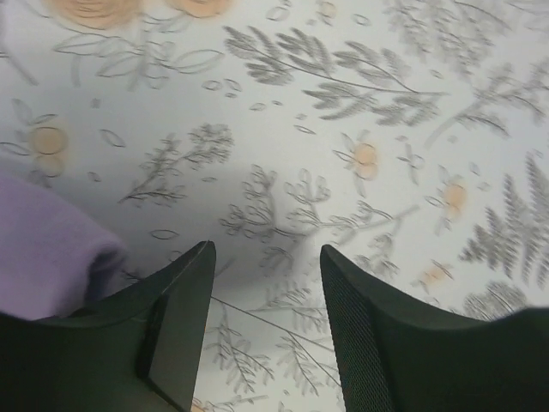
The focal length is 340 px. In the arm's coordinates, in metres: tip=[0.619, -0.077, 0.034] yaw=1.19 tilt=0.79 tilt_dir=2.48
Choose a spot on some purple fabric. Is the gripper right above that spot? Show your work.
Purple fabric: pixel (62, 261)
Going straight down, the gripper lands at: (259, 244)
Gap right in the image ~ -0.079 m
Gap up in the image ~ 0.002 m
Image right, in the arm's axes = (cos(yaw), sin(yaw)) = (cos(1.19), sin(1.19)) = (0.372, 0.928)
Image up, in the arm's axes = (-sin(yaw), cos(yaw)) = (-0.928, 0.372)
Move = gap right * image right + gap up * image up = -0.079 * (0.372, 0.928) + 0.002 * (-0.928, 0.372) = (-0.031, -0.073) m
New position = tip + move = (0.619, -0.077) + (-0.031, -0.073) = (0.588, -0.150) m
Length of the move = sqrt((-0.031)**2 + (-0.073)**2) = 0.079 m
Lined up (within 0.02 m)? 0.079 >= 0.02, so no
